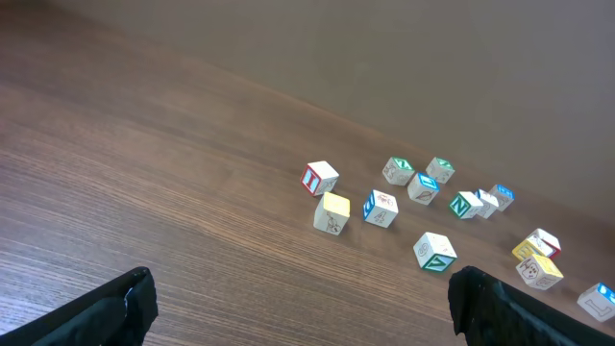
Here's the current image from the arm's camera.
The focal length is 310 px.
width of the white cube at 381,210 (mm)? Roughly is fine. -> 38
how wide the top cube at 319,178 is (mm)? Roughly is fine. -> 43
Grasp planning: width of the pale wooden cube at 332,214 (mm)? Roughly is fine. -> 33
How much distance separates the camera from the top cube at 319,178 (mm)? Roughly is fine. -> 367
